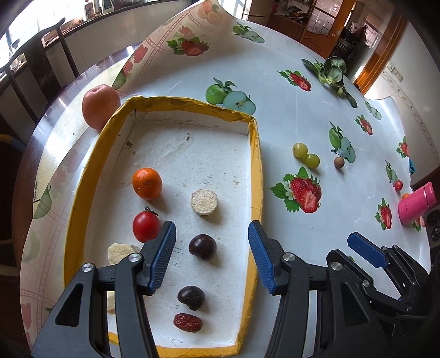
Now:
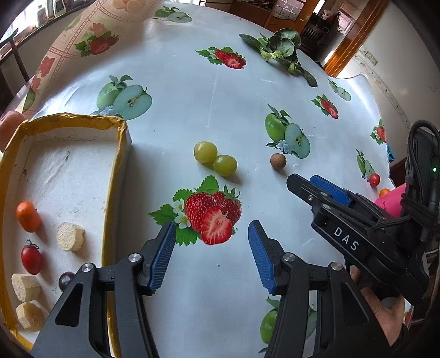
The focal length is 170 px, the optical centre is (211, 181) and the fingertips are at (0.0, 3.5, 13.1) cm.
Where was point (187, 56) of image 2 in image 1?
[273, 75]
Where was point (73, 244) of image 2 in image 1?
[214, 208]
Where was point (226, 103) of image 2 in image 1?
[305, 118]
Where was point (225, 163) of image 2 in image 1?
[313, 159]
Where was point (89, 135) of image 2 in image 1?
[212, 123]
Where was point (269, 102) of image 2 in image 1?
[330, 120]
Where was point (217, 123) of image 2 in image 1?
[301, 132]
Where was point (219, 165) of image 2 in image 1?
[309, 160]
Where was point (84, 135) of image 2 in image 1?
[206, 122]
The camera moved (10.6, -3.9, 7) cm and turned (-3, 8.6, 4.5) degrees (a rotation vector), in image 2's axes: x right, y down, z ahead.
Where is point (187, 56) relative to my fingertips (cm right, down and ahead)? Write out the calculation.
Same point in image 1: (273, 75)
Lens distortion: too large to triangulate
Estimated depth ≈ 22.6 cm
Right of the camera ≈ -3.9 cm
Down from the camera ≈ -20.8 cm
From the fingertips = (right, down, depth) - fingertips = (-3.9, -20.8, 22.6) - (0.0, 3.5, 13.1) = (-3.9, -24.3, 9.5) cm
Is that point where the fingertips would close? no
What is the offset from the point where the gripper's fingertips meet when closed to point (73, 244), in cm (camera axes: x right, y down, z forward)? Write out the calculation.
Same point in image 1: (214, 208)
Lens distortion: too large to triangulate
Estimated depth ≈ 11.1 cm
Right of the camera ≈ -12.9 cm
Down from the camera ≈ 5.9 cm
From the fingertips = (right, down, depth) - fingertips = (-12.9, 5.9, 11.1) - (0.0, 3.5, 13.1) = (-12.9, 2.4, -2.0) cm
Is that point where the fingertips would close? no
